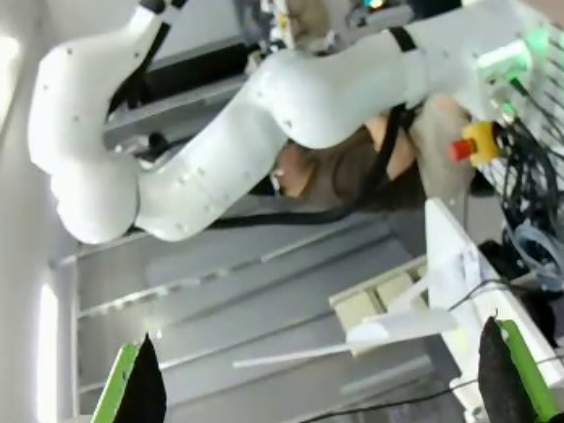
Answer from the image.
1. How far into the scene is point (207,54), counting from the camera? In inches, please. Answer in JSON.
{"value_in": 213.2}
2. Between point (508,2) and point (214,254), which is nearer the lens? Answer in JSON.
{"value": "point (508,2)"}
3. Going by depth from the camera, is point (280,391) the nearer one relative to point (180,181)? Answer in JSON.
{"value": false}
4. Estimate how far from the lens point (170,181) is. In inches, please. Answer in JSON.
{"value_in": 33.3}
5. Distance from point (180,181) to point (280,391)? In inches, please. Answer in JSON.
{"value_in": 105.3}
